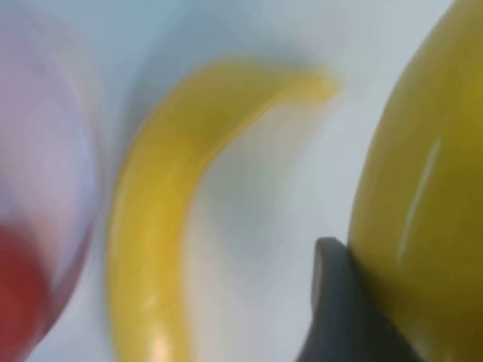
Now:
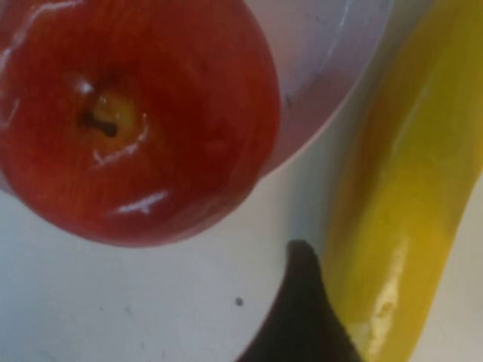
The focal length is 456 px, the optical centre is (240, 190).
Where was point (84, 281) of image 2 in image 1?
out of view
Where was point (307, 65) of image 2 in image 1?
[84, 214]
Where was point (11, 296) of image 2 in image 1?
out of view
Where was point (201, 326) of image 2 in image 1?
out of view
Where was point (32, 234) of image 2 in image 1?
out of view
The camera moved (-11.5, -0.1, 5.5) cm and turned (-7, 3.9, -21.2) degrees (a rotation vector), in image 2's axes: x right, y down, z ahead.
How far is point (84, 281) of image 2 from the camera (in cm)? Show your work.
Match in image 1: out of view, so can't triangulate
Depth by eye ≈ 20.1 cm
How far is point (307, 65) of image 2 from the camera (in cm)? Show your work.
Match in image 1: (84, 214)
Lens distortion: small
With the camera's turn undone = (84, 214) rotated by (7, -3.9, 21.2) degrees = (60, 93)
Shift in x = 60 − 307 = -247 px
Pixels from centre = 60 − 240 = -180 px
Depth = (focal length × move right − pixels from centre × move ahead) / shift = (456 × (-11.5) − (-180) × 5.5) / (-247) = (-5244 − (-990)) / (-247) = -4254 / (-247) = 17.2 cm
